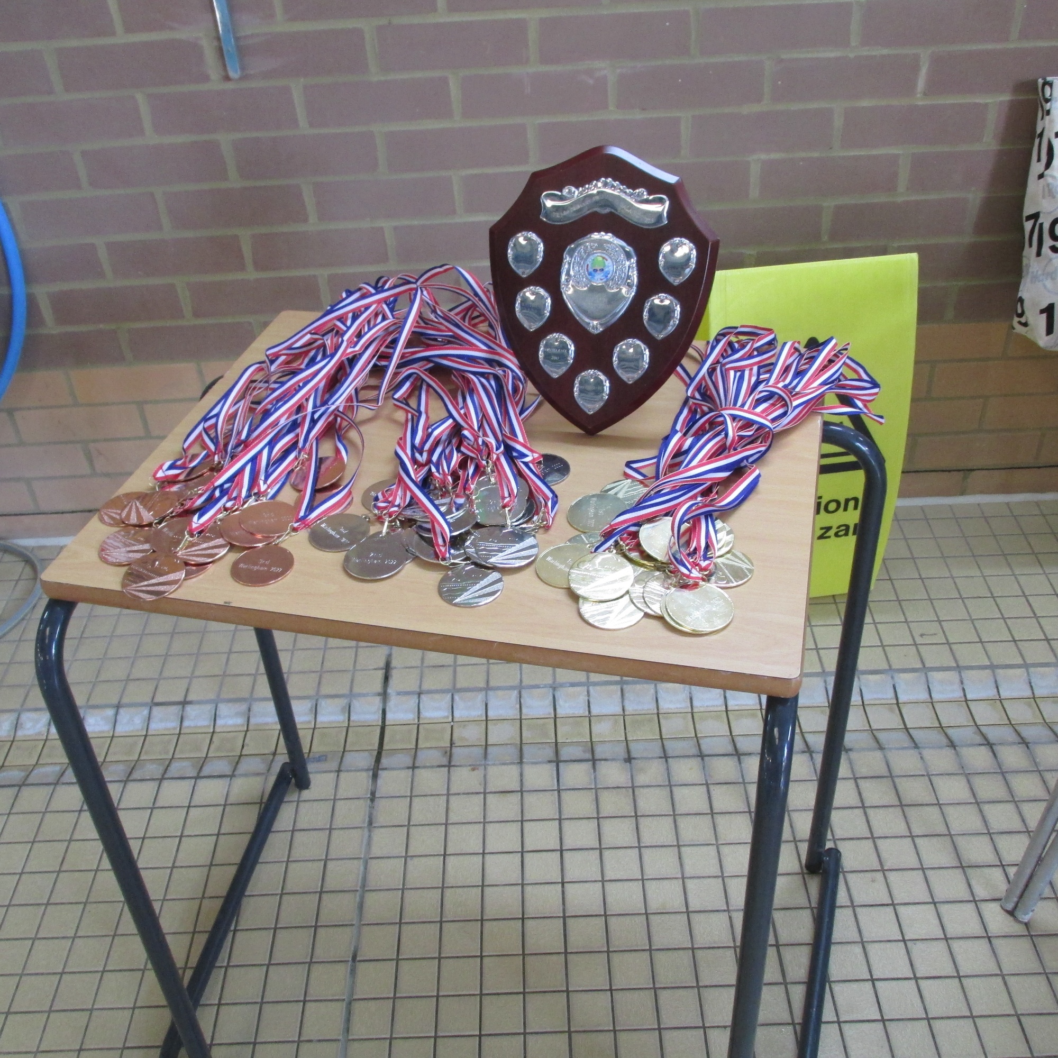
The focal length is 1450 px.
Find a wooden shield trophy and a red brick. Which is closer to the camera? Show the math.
Wooden shield trophy: pixel (601, 282), depth ≈ 131.0 cm
Red brick: pixel (453, 45), depth ≈ 188.0 cm
Compare the depths: 131.0 < 188.0
Answer: wooden shield trophy
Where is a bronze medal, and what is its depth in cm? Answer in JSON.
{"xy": [153, 576], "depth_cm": 120.8}
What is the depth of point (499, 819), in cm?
182.5
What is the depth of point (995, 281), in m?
2.10
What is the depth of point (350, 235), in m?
2.05
